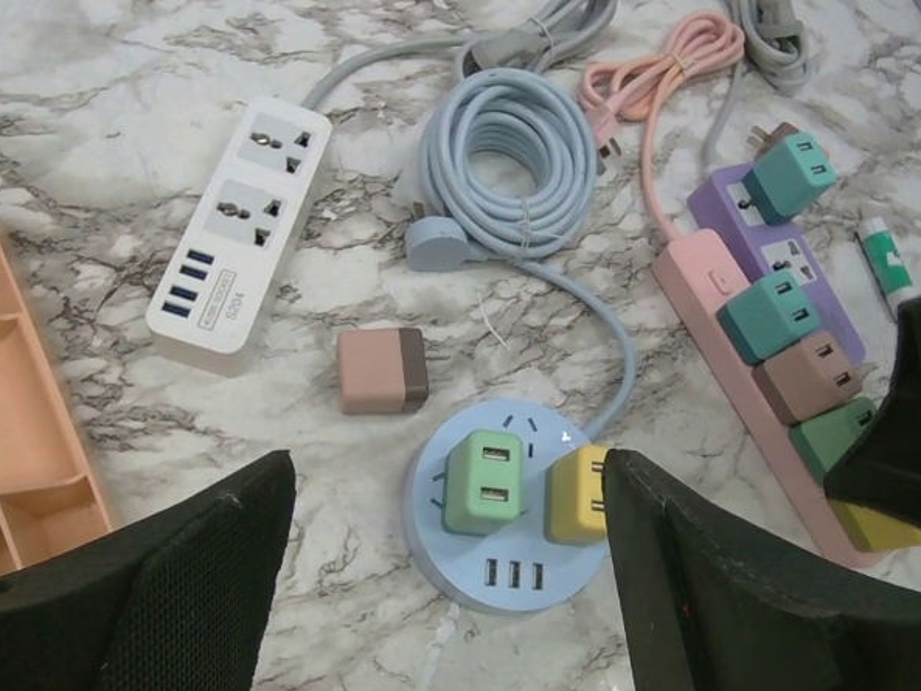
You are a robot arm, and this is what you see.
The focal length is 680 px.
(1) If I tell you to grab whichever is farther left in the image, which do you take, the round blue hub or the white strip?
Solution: the white strip
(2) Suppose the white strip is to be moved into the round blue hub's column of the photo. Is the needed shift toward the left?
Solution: no
